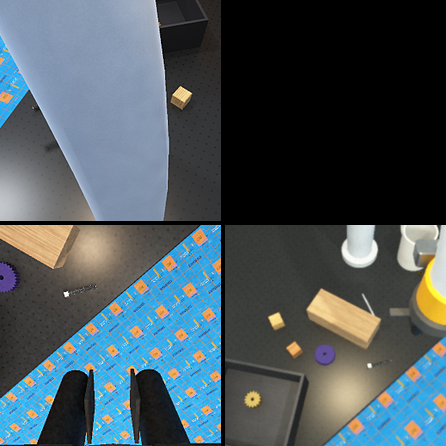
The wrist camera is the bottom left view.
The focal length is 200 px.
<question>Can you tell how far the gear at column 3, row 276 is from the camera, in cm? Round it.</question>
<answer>Around 31 cm.</answer>
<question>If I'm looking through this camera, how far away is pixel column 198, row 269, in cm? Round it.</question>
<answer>About 87 cm.</answer>
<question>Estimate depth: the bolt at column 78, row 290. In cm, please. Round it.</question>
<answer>It's 31 cm away.</answer>
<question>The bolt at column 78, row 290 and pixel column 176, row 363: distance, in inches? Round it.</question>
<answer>I get 35 in.</answer>
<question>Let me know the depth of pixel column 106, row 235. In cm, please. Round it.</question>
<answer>Close to 28 cm.</answer>
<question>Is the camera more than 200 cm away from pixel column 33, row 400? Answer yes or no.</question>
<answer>No</answer>
